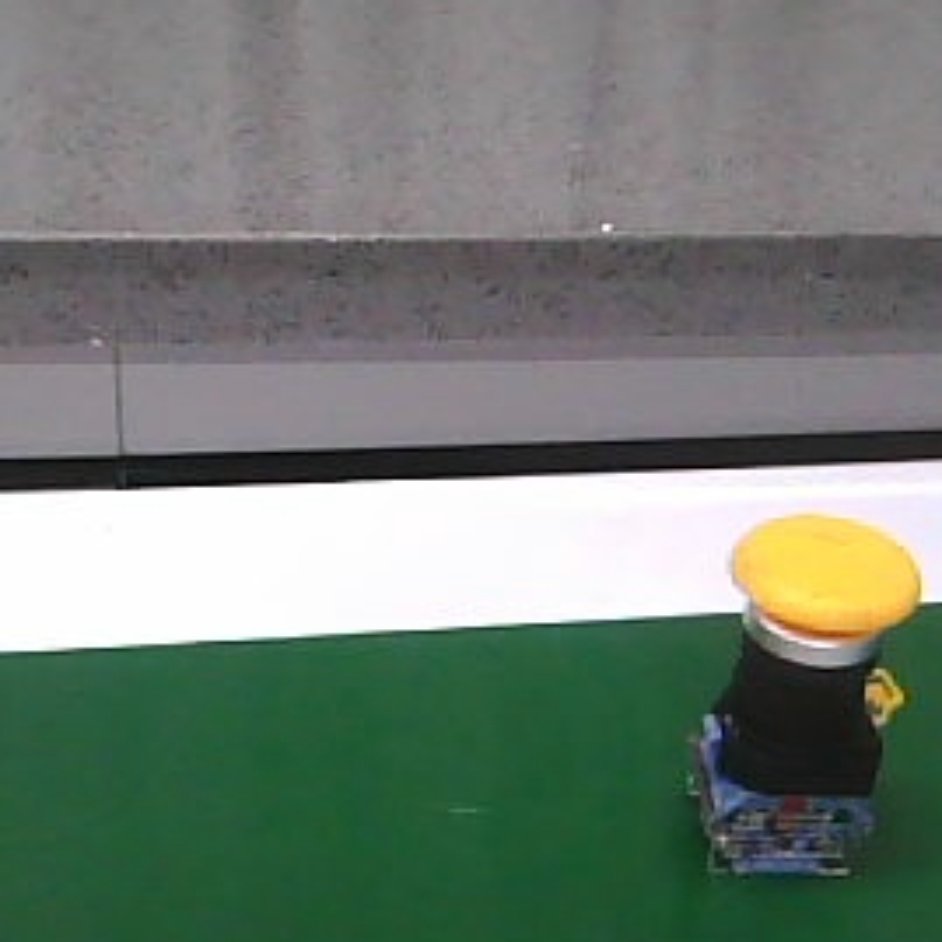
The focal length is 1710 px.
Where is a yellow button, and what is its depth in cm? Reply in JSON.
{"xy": [835, 579], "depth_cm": 35.0}
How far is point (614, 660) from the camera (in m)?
0.44
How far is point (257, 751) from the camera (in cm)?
40.1
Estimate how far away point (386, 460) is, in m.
0.64
